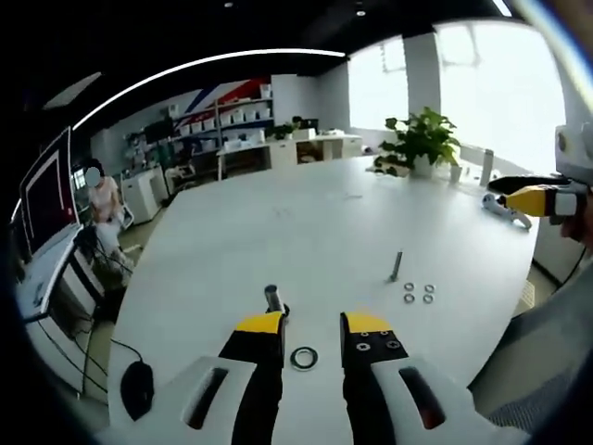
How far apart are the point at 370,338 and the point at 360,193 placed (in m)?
0.64

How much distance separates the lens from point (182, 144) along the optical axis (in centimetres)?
413.5

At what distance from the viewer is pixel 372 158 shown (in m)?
1.27

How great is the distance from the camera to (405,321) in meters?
0.24

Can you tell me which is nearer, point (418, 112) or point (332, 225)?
point (332, 225)

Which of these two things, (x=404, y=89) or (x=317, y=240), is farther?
(x=404, y=89)

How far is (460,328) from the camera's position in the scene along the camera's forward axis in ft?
0.66

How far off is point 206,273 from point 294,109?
5551 millimetres

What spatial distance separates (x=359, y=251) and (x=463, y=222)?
1.232ft

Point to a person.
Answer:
[100, 209]

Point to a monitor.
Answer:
[46, 195]

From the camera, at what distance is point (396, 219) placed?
0.50m

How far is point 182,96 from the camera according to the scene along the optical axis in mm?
3637

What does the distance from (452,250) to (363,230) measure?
22.5 cm

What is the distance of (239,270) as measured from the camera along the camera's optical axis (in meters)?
0.36

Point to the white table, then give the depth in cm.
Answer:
[306, 222], 50.8 cm

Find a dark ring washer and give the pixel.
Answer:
(304,357)

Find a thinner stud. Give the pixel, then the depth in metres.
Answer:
(397, 266), 0.297 metres

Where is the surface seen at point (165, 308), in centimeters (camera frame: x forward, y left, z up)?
(26.6, 26.9, -15.0)

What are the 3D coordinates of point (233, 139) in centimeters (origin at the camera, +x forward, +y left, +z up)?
(461.0, 208.0, 234.7)

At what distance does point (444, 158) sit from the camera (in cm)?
77.1

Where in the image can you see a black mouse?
[138, 387]

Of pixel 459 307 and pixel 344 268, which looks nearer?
pixel 459 307
